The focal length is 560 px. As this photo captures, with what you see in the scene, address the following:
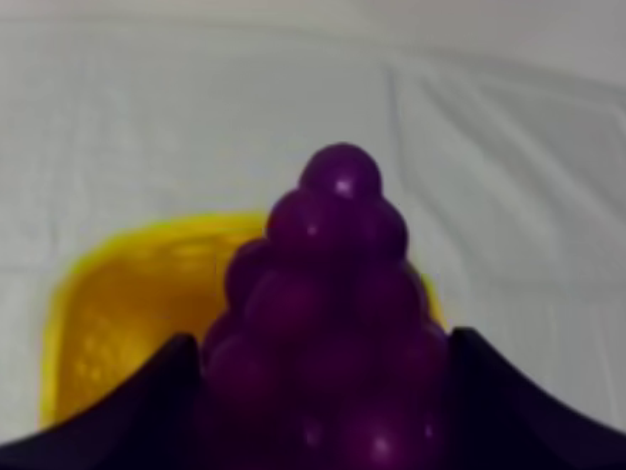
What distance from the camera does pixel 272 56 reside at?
1.324 ft

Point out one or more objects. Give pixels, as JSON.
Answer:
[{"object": "grapes", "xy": [329, 326]}]

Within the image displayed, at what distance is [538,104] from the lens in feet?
1.470

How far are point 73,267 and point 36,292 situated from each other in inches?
1.16

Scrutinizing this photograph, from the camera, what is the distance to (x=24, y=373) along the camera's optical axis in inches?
11.72

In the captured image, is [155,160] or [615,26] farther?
[615,26]

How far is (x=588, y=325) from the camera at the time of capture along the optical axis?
0.391 m

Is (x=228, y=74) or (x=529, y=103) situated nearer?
(x=228, y=74)

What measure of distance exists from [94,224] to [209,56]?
15.2 cm

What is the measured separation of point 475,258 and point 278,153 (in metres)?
0.159

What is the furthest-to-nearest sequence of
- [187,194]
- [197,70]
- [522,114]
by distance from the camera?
[522,114], [197,70], [187,194]

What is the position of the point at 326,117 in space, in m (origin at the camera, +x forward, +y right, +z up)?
(0.396, 0.009, 0.085)

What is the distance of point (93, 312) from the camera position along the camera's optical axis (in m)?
0.232

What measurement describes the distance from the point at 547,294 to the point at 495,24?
0.735 ft

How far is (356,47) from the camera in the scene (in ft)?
1.388

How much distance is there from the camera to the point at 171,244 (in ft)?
0.810

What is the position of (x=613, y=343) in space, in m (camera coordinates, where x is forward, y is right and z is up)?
(0.391, 0.240, -0.089)

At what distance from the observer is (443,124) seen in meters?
0.418
